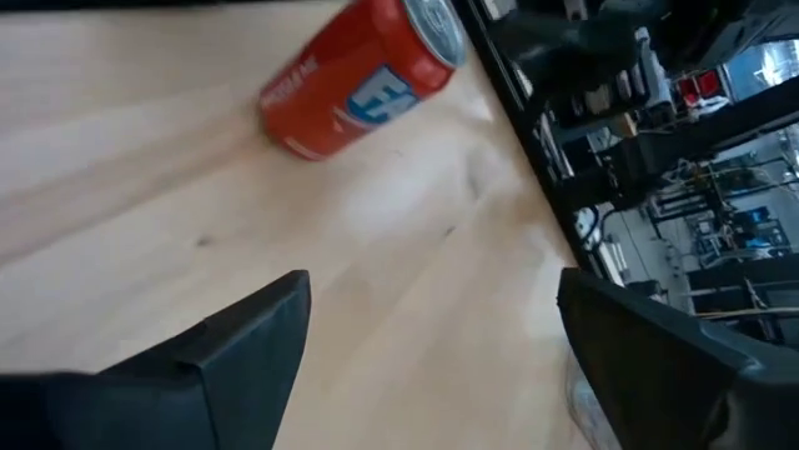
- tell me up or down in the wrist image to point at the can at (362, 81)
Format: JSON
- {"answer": "up"}
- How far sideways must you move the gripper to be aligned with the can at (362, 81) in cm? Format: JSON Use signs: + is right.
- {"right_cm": -2.8}
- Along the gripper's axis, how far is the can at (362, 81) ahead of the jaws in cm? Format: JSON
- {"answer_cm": 12.5}
